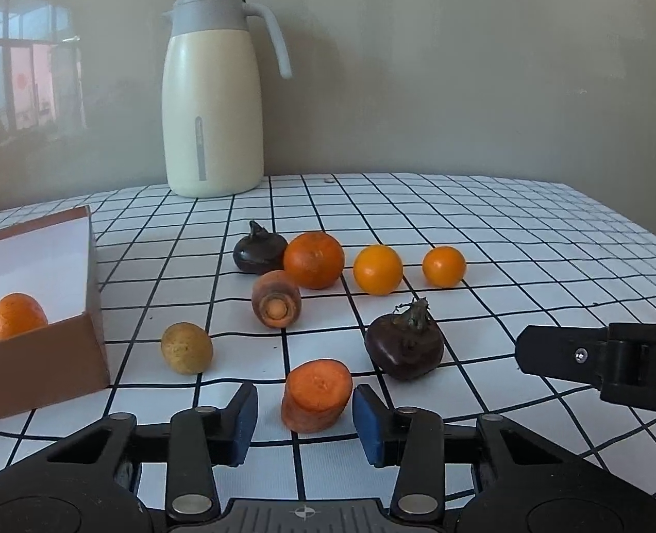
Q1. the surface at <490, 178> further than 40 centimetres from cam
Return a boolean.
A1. True

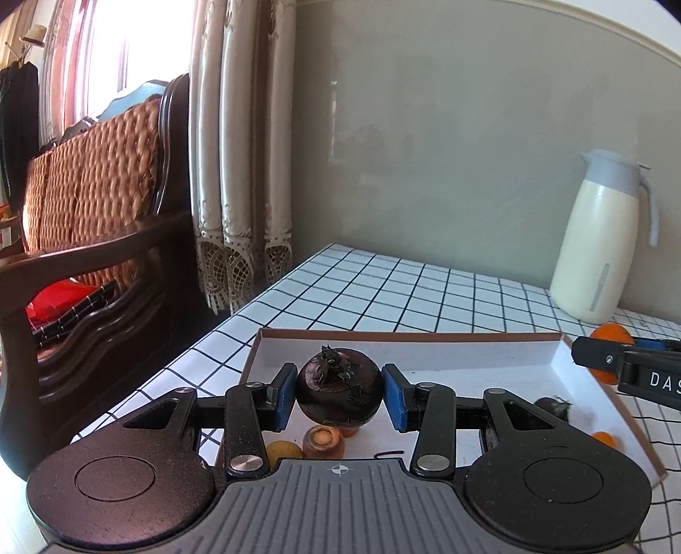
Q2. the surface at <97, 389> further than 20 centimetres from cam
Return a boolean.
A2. True

